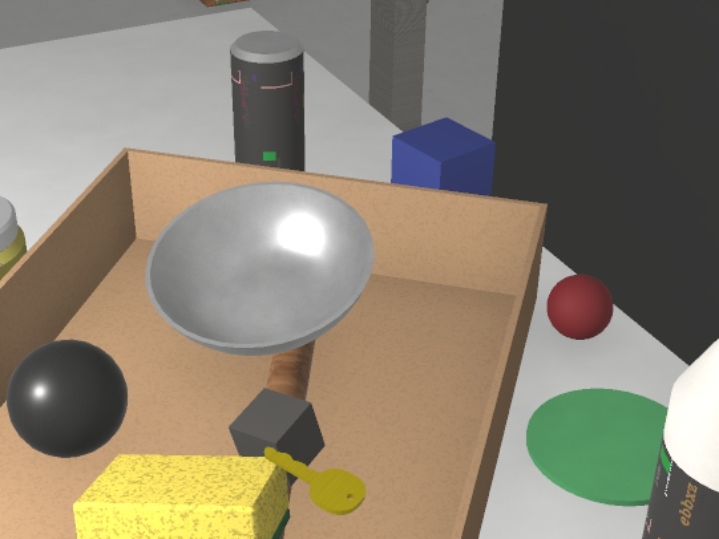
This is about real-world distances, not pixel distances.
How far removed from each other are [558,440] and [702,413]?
22.1 cm

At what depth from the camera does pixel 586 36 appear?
4.405 feet

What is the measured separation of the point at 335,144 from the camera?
1032 millimetres

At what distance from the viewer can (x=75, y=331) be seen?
0.789m

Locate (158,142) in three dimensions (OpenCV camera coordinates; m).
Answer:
(-0.172, -0.108, 1.029)

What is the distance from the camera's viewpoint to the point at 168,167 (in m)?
0.850

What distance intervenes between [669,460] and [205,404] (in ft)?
1.024

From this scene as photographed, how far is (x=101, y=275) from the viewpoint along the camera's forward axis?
83.8 centimetres

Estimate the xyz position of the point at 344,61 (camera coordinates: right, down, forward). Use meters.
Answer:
(-0.035, -0.500, 2.905)

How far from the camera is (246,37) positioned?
34.48 inches

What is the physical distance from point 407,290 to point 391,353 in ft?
0.248

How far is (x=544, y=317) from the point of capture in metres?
0.815

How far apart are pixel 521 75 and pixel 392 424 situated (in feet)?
2.787

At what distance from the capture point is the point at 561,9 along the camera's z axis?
1373mm

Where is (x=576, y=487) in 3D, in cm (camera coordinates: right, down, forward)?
(12.0, 12.1, 66.9)

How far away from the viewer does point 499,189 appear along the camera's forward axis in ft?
5.208
